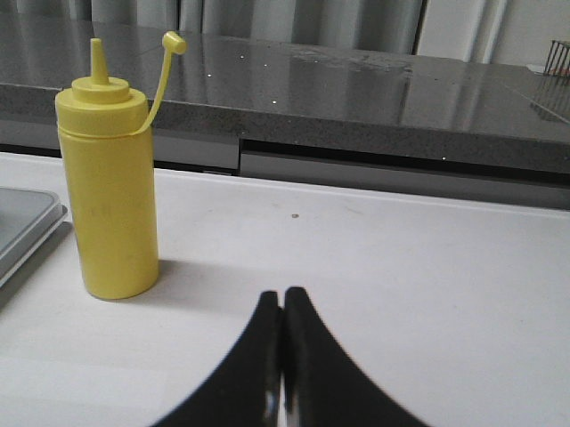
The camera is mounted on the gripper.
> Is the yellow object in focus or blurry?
The yellow object is clear and in focus.
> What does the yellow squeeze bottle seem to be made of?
Soft plastic
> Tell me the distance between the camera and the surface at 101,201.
31.8cm.
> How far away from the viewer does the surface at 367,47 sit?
110.1cm.
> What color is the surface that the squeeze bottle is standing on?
White
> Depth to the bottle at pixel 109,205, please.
32.1cm.
